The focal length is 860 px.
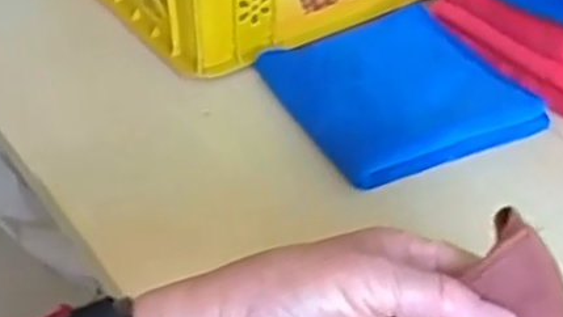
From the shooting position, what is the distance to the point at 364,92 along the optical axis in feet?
2.16

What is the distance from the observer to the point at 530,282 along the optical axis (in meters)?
0.35

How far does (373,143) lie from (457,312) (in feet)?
0.98

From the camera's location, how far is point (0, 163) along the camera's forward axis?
145.3cm

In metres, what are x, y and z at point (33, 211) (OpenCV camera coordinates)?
(-0.439, 0.094, 1.536)

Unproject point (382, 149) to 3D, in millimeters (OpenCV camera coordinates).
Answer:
(72, -6, 613)

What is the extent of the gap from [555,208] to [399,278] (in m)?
0.26

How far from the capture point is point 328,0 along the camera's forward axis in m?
0.76

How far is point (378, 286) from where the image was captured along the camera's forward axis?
1.073 feet

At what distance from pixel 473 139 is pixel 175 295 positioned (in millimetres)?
347

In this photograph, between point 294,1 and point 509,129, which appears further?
point 294,1

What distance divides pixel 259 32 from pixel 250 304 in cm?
42.9

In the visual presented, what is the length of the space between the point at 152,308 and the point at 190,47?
0.40 m

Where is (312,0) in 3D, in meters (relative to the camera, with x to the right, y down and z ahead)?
(0.027, -0.138, 0.746)

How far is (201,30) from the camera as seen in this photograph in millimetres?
688

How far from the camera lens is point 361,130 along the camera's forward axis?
62.3 cm

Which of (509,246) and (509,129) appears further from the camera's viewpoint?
(509,129)

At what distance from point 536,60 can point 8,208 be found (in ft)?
3.58

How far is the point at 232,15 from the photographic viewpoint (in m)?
0.70

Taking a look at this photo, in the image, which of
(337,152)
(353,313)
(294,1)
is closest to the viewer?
(353,313)

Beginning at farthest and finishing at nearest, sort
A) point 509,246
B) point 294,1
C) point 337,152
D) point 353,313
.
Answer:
point 294,1 → point 337,152 → point 509,246 → point 353,313

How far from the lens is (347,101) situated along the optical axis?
0.64 metres

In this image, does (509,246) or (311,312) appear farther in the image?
(509,246)
